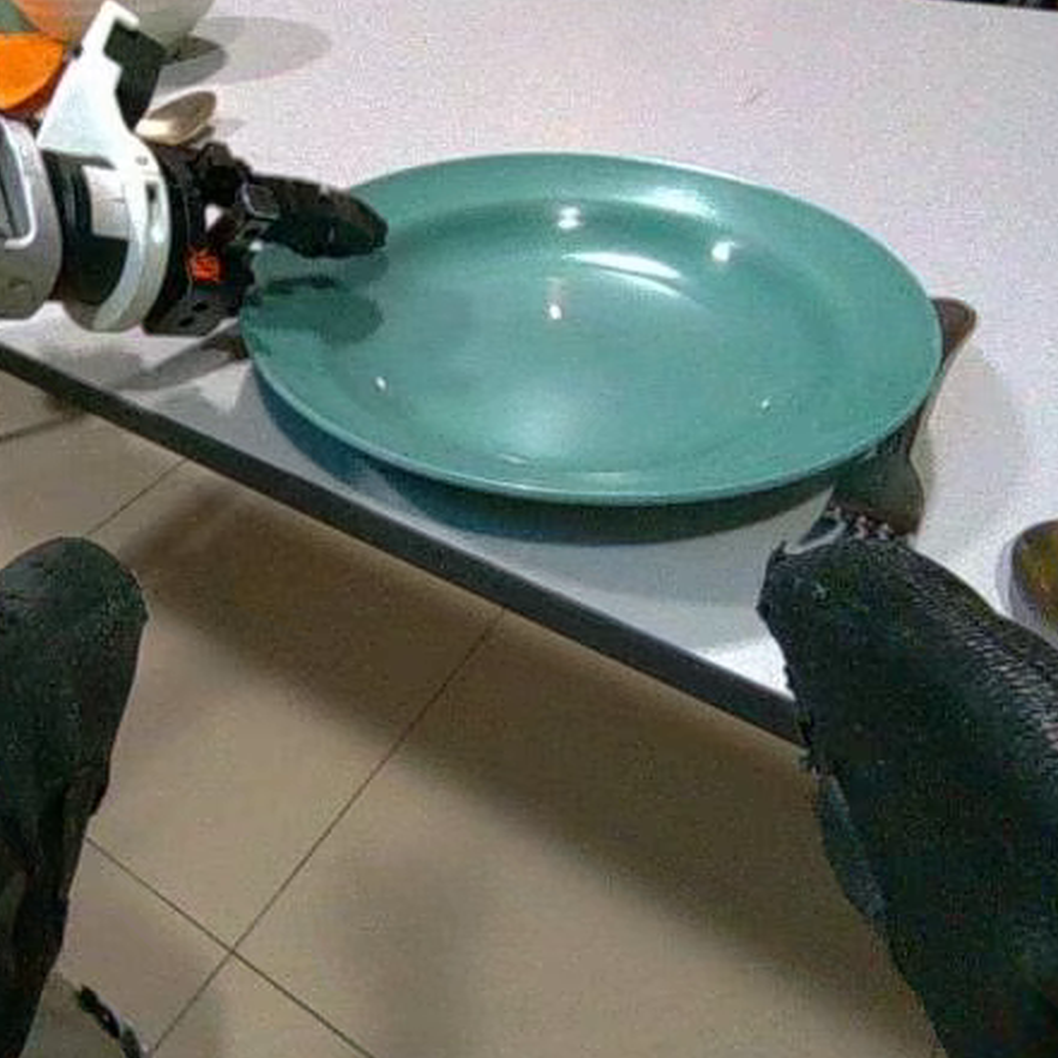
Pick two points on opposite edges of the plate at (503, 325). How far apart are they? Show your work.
Real span ≈ 22.8 cm
Opposite edges: (246, 312), (938, 347)
Span in the image = √((938 - 246)² + (347 - 312)²) = 693 px
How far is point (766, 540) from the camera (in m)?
0.281
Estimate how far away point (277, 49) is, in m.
0.642
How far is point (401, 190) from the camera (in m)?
0.402
